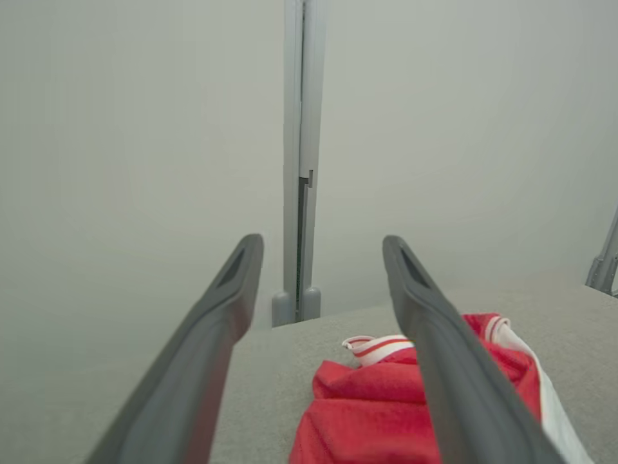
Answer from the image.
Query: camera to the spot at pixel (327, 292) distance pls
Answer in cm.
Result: Seen from the camera, the spot at pixel (327, 292) lies at a depth of 71.9 cm.
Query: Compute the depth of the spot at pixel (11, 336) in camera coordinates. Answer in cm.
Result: The z-distance from the camera to the spot at pixel (11, 336) is 55.3 cm.
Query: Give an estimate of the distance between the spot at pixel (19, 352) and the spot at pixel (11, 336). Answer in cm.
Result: The spot at pixel (19, 352) and the spot at pixel (11, 336) are 3.6 cm apart.
